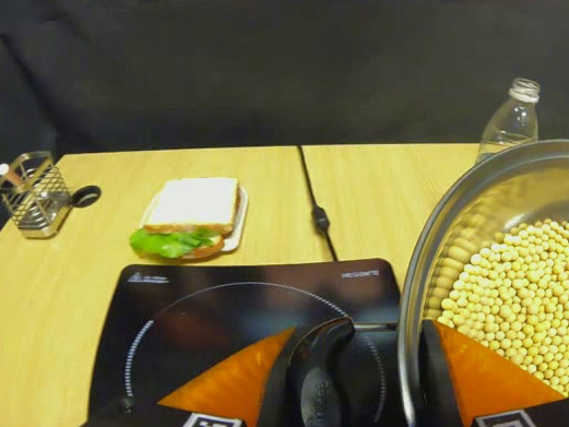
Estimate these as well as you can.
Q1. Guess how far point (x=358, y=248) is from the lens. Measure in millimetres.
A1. 414 mm

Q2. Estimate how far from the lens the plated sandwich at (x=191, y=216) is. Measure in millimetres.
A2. 403 mm

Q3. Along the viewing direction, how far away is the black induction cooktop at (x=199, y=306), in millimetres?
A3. 300 mm

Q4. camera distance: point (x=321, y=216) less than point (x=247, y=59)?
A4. yes

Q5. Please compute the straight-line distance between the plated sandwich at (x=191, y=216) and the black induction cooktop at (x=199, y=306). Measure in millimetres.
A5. 140 mm

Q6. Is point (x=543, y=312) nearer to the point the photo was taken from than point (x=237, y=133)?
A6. yes

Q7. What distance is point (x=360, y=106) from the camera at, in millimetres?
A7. 594 mm

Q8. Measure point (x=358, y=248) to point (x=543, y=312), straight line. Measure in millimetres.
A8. 263 mm

